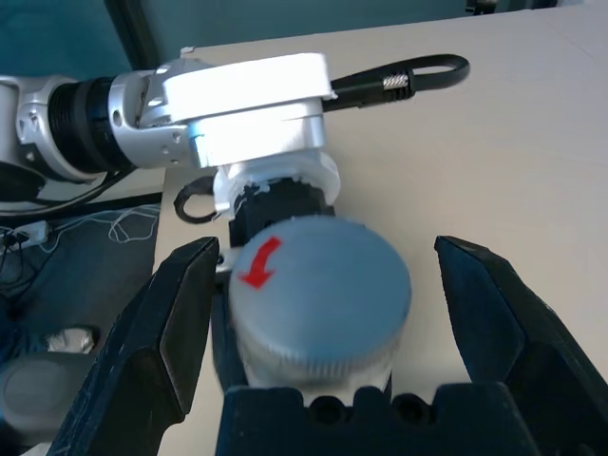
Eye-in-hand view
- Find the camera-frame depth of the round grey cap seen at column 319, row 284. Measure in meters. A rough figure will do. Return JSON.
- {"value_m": 0.11}
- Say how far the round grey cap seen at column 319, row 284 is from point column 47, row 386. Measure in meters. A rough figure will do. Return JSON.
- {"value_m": 0.42}
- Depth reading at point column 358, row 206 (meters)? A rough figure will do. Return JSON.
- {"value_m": 0.36}
